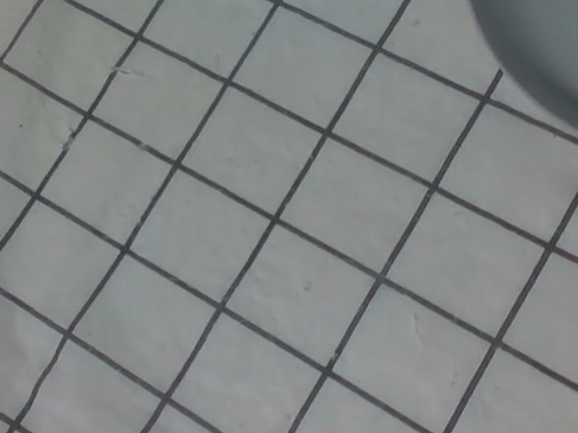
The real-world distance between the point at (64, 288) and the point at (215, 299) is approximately 6.4cm.
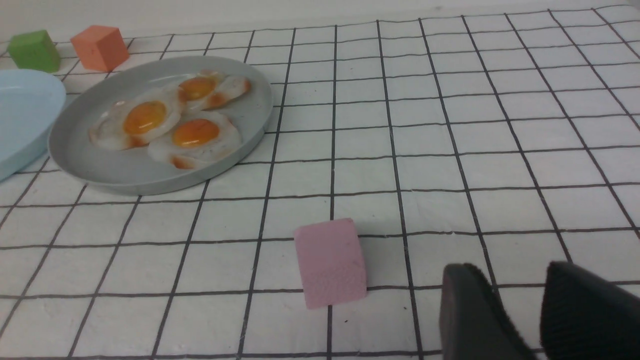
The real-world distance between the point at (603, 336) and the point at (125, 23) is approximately 60.1cm.
